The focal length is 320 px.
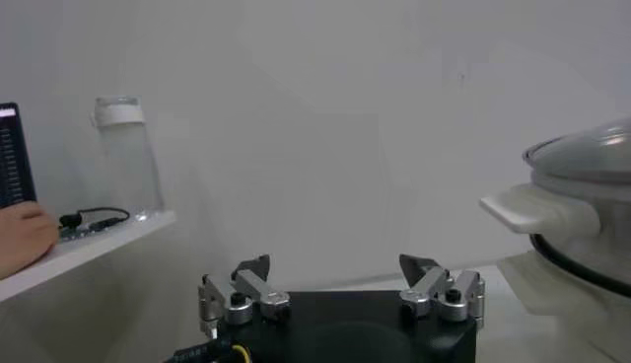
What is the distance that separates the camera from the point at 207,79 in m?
0.597

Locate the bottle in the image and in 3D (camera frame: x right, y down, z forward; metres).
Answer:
(126, 158), at (-0.312, -0.043, 0.523)

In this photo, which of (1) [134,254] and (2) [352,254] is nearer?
(2) [352,254]

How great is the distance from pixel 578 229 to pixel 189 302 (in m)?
0.671

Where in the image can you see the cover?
(581, 149)

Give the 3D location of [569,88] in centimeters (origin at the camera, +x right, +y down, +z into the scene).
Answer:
(40.0, -15.3, 51.1)

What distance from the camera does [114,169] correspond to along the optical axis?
0.522m

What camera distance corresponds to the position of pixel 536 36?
508mm

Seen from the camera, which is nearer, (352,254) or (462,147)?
(462,147)

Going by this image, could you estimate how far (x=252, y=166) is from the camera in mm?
606

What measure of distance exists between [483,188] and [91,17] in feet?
2.600

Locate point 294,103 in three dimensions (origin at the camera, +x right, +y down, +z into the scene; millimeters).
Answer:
(-44, -145, 579)

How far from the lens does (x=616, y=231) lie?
18.2cm

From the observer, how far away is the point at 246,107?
0.592m

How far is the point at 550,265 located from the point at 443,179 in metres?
0.333

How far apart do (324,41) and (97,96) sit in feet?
1.523

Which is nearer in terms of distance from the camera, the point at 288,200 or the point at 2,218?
the point at 2,218

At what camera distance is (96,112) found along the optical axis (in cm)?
51.9

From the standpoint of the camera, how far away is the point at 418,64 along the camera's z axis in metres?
0.540
